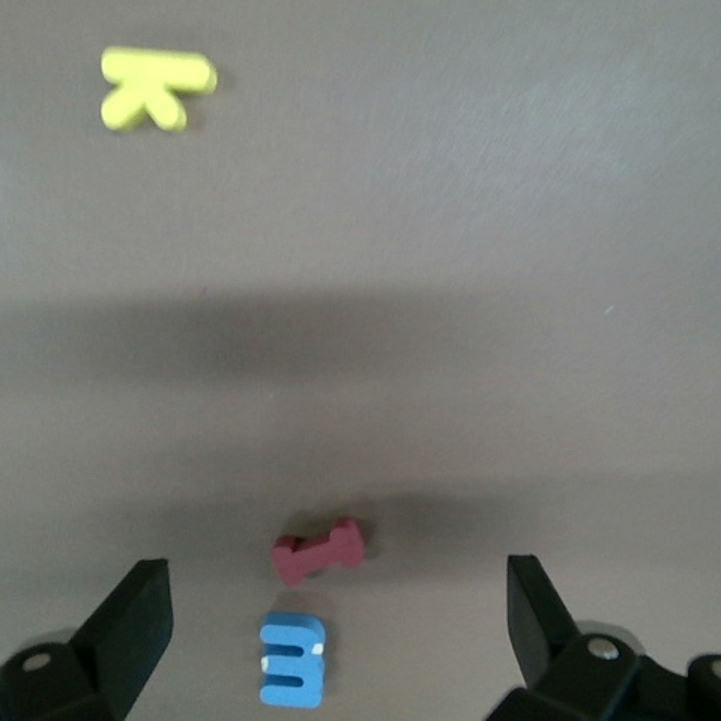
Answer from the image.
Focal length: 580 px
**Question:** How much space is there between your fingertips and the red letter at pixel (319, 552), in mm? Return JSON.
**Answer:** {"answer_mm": 47}

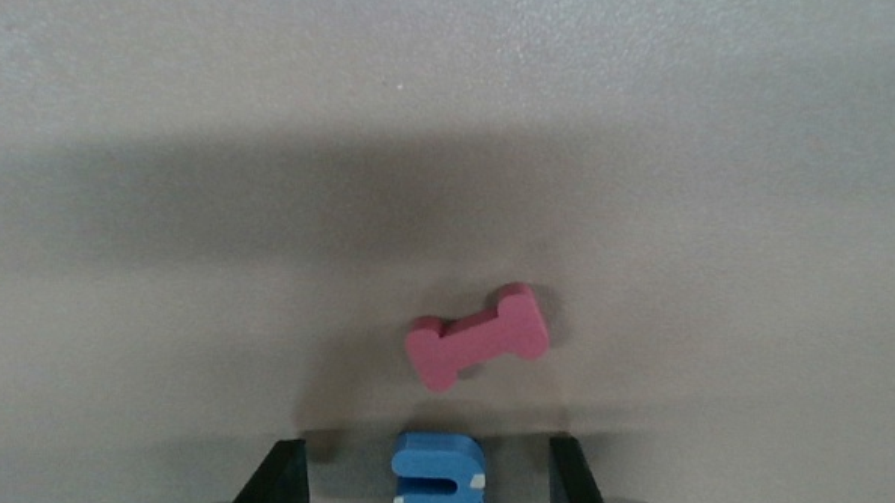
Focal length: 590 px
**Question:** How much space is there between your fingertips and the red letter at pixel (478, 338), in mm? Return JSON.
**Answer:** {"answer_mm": 51}

